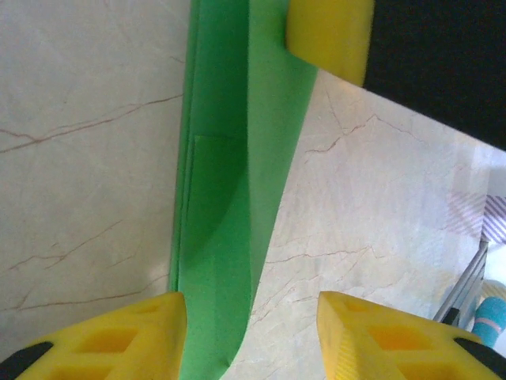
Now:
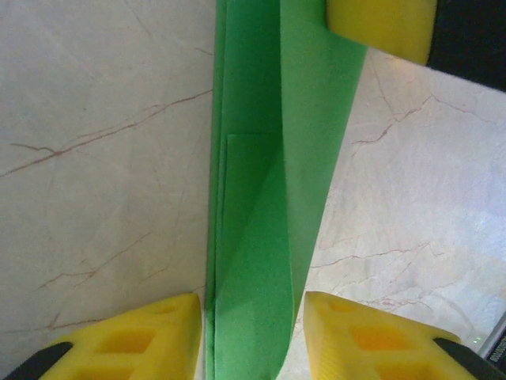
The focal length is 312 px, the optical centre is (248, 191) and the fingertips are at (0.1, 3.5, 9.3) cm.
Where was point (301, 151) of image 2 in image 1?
[261, 155]
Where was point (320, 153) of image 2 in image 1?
[277, 158]
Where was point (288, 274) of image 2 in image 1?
[246, 265]
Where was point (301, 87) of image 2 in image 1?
[264, 97]
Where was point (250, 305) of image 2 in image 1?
[211, 294]
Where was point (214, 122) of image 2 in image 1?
[183, 123]
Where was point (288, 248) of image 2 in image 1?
[249, 243]
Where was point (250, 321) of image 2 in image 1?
[210, 310]
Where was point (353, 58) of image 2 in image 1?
[306, 77]
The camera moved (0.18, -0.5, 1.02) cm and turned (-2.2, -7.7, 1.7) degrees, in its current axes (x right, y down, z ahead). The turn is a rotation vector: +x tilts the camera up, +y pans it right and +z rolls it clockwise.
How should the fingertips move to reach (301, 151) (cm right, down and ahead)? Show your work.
Match in image 1: (261, 155)
Lens distortion: small
Without the rotation = (261, 155) rotated by (2.2, 7.7, -1.7) degrees = (302, 141)
Parallax in y = 141 - 151 = -10 px
Pixels from centre = 141 - 191 = -50 px
Depth = (focal length × move down - pixels from centre × move ahead) / parallax = (312 × (-0.5) - (-50) × 1.02) / (-10) = (-156 - (-51)) / (-10) = -105 / (-10) = 10.5 cm
Right of the camera = (x - centre x) × depth / focal length = (301 - 248) × 10.5 / 312 = 1.8 cm
Down from the camera = (y - centre y) × depth / focal length = (151 - 191) × 10.5 / 312 = -1.3 cm
Offset = (right, down, depth) - fingertips = (1.8, -1.3, 10.5) - (0.1, 3.5, 9.3) = (1.7, -4.8, 1.2) cm
Is that point where the fingertips would close? no
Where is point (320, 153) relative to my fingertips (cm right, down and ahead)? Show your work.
Match in image 1: (277, 158)
Lens distortion: small
Without the rotation = (277, 158) rotated by (2.2, 7.7, -1.7) degrees = (319, 143)
Parallax in y = 143 - 153 = -10 px
Pixels from centre = 143 - 191 = -48 px
Depth = (focal length × move down - pixels from centre × move ahead) / parallax = (312 × (-0.5) - (-48) × 1.02) / (-10) = (-156 - (-48.96)) / (-10) = -107.04 / (-10) = 10.7 cm
Right of the camera = (x - centre x) × depth / focal length = (320 - 248) × 10.7 / 312 = 2.5 cm
Down from the camera = (y - centre y) × depth / focal length = (153 - 191) × 10.7 / 312 = -1.3 cm
Offset = (right, down, depth) - fingertips = (2.5, -1.3, 10.7) - (0.1, 3.5, 9.3) = (2.4, -4.8, 1.4) cm
Is that point where the fingertips would close? no
